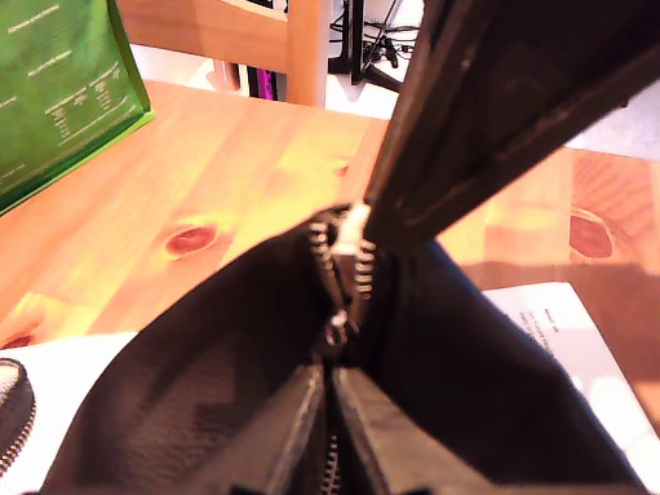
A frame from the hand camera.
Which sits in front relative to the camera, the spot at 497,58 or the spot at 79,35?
spot at 497,58
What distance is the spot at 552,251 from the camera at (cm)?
34.2
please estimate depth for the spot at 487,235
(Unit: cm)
35.1
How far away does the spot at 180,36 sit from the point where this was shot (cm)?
54.1
